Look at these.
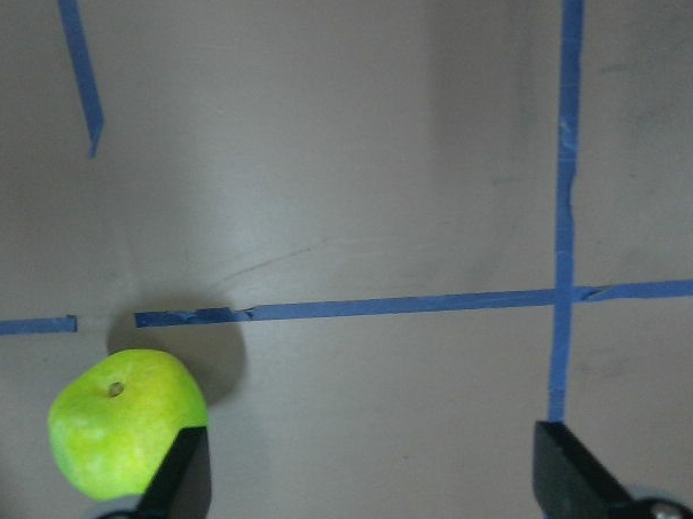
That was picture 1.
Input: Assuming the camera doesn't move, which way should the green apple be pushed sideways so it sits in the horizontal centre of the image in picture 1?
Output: right
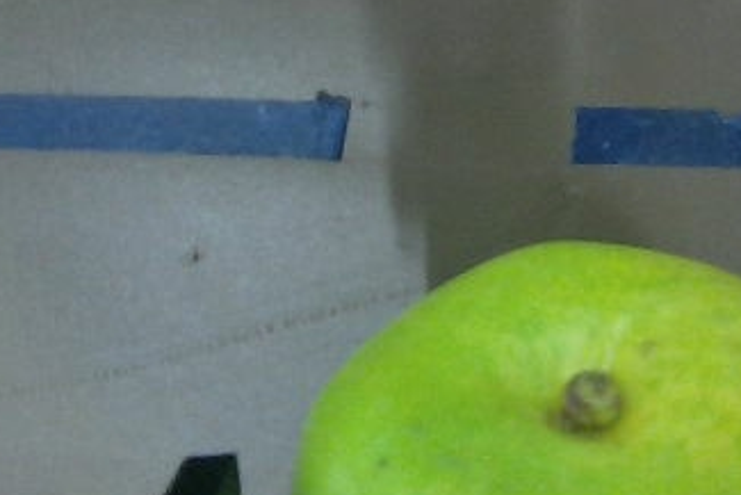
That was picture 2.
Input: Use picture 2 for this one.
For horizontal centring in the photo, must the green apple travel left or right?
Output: left
